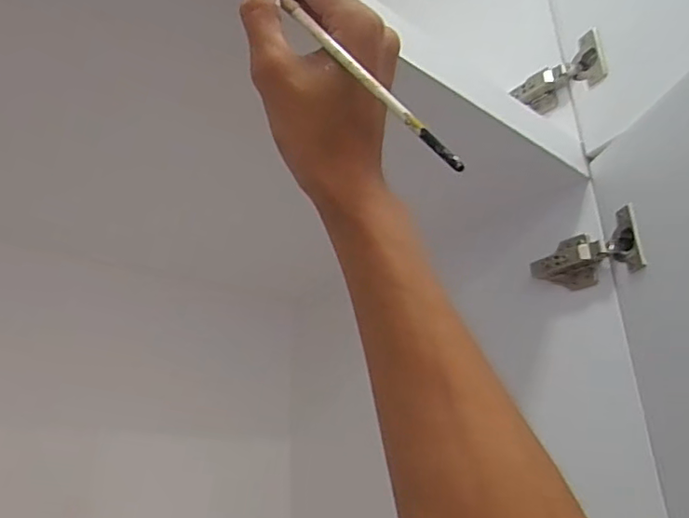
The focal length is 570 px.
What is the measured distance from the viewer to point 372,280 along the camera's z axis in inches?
10.81

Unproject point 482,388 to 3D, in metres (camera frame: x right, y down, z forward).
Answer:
(0.059, 0.055, 0.245)

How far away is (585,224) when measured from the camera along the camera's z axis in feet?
1.912

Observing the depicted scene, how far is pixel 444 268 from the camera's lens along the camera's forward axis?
68.6cm

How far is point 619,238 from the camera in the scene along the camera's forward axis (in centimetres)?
53.4

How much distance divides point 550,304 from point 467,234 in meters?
0.131

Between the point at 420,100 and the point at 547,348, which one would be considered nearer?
the point at 547,348

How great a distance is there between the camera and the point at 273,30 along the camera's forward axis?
0.933ft

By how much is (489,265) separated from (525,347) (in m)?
0.102

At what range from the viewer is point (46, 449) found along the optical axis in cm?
67.5

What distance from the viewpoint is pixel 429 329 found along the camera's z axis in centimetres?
25.5

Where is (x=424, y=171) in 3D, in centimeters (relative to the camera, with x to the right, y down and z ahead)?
(9.9, -10.8, 70.5)

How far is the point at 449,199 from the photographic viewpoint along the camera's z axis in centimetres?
69.0

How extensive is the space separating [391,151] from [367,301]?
0.470 meters

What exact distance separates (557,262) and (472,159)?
6.72 inches

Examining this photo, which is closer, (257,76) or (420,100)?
(257,76)

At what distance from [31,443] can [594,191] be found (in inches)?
27.05

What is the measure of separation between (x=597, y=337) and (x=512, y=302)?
4.18 inches

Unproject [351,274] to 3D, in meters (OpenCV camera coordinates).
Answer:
(0.003, 0.008, 0.285)

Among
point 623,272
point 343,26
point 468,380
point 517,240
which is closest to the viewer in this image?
point 468,380

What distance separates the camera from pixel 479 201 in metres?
0.669

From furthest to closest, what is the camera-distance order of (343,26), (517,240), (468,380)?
(517,240)
(343,26)
(468,380)

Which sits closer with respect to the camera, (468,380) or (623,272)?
(468,380)
